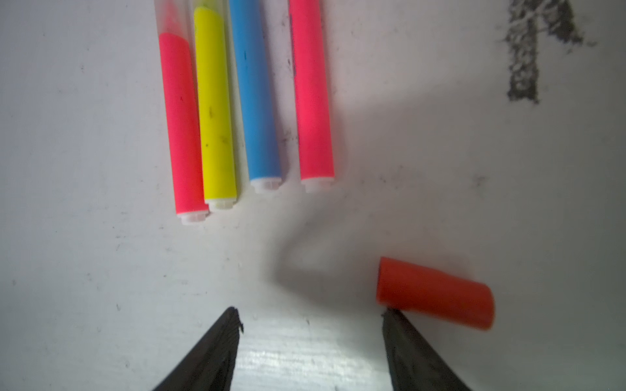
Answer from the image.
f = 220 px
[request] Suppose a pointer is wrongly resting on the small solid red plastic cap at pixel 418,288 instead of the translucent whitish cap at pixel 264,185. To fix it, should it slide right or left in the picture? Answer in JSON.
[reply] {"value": "left"}
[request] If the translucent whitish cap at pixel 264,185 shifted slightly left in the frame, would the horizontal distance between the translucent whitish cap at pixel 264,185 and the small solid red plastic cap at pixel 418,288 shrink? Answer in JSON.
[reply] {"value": "no"}
